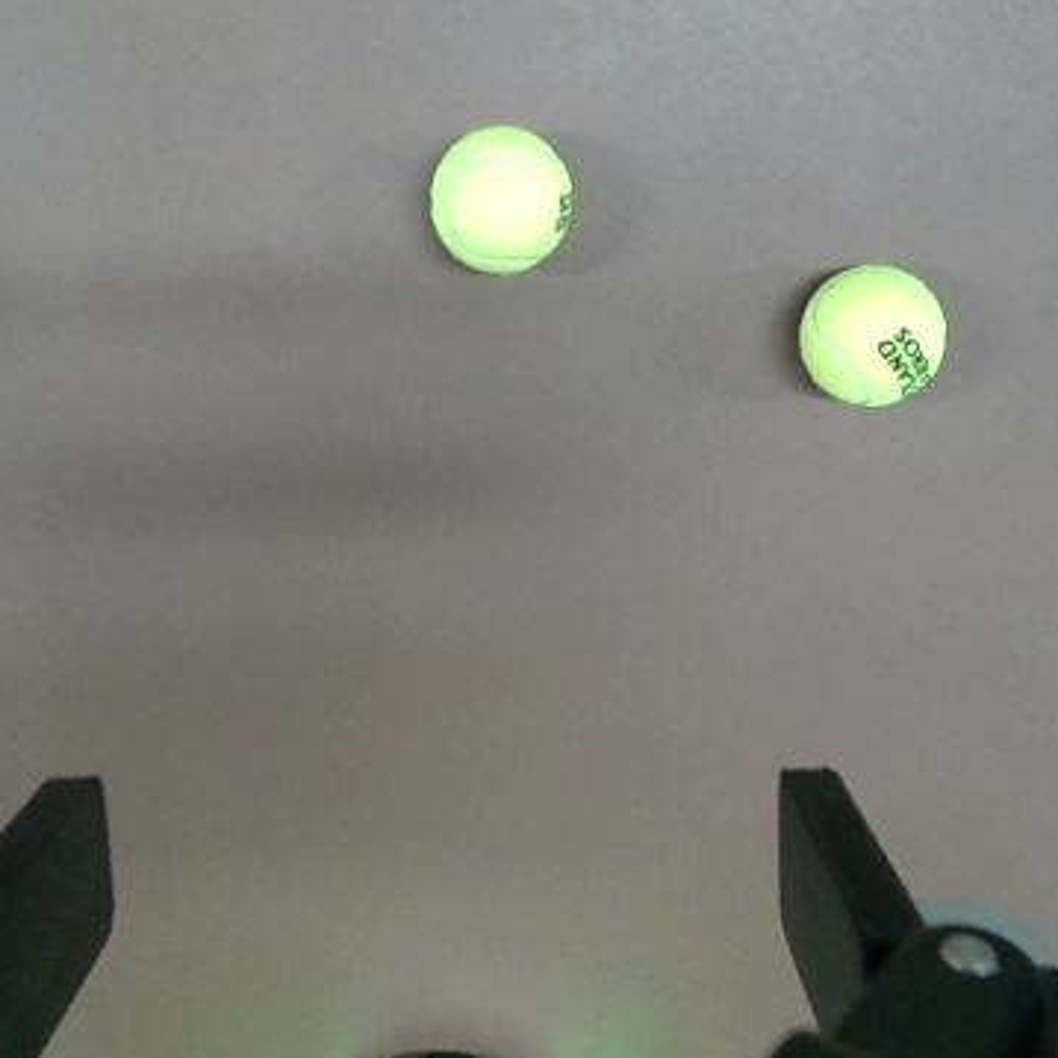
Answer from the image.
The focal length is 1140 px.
Does the yellow-green tennis ball @ (876, 319) fit in 3 cm of space side to side? No.
